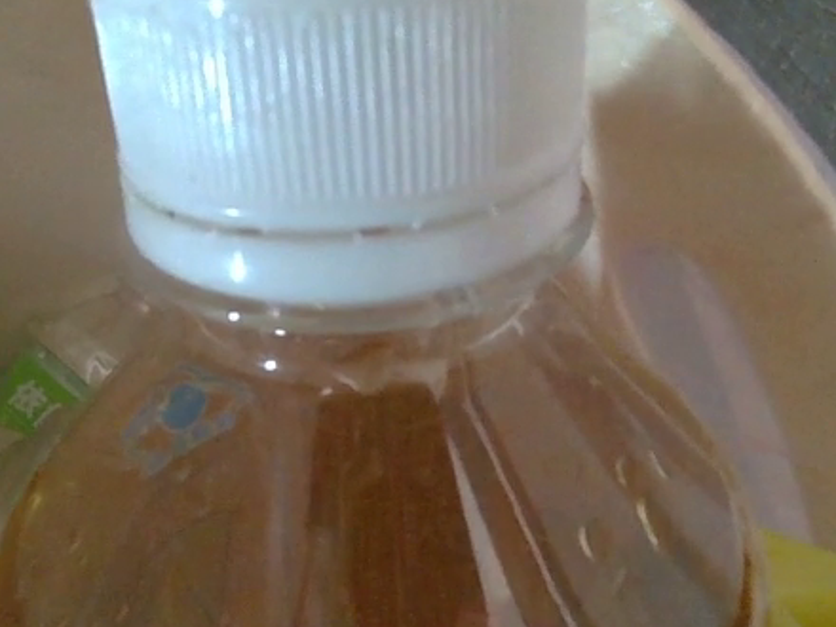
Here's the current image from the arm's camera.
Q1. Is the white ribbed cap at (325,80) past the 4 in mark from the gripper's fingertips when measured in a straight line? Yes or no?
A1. no

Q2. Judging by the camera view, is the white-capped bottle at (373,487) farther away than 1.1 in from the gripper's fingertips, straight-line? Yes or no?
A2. yes

